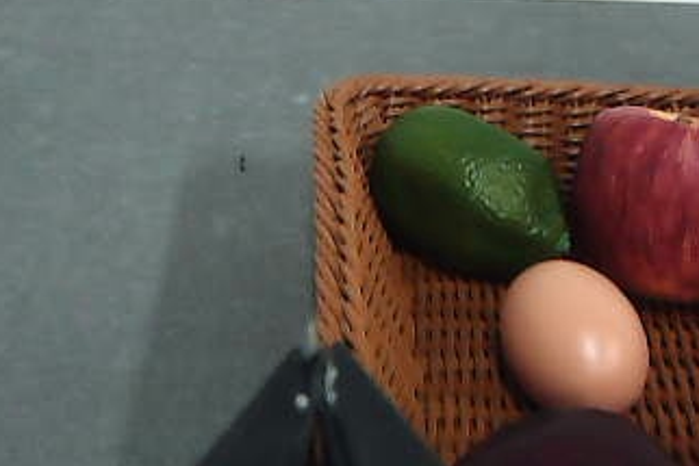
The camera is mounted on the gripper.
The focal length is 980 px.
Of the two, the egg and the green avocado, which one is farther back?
the green avocado
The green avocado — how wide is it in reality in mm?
57 millimeters
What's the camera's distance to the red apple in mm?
343 millimeters
